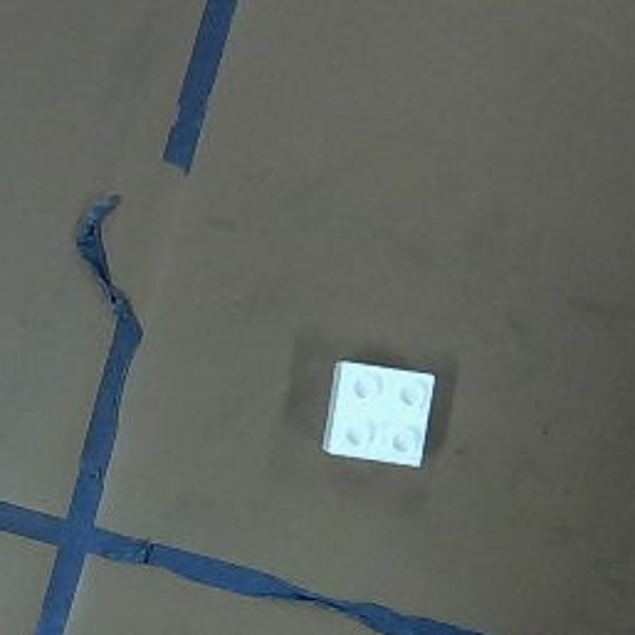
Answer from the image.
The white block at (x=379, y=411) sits 38.2 cm from the camera.
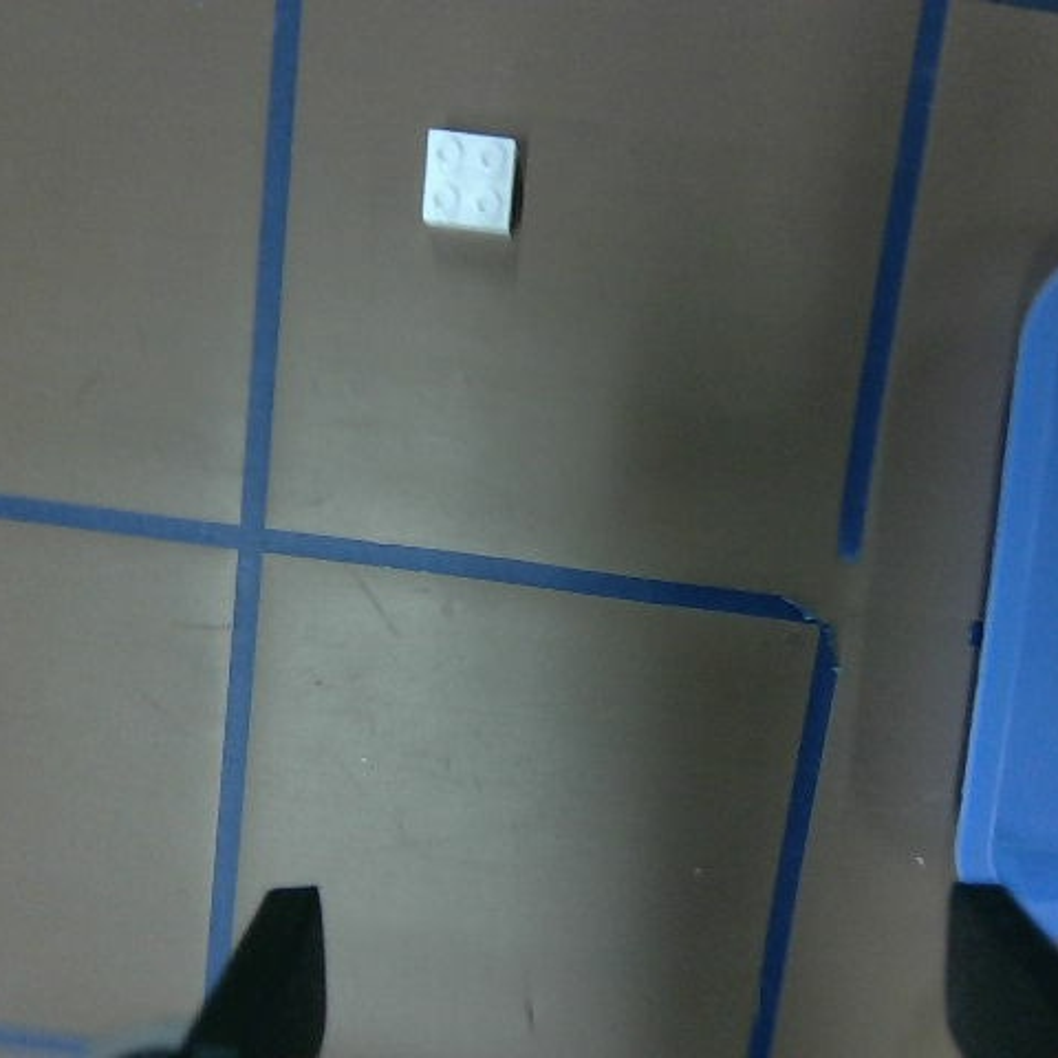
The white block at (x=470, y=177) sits 34.8 cm from the camera.
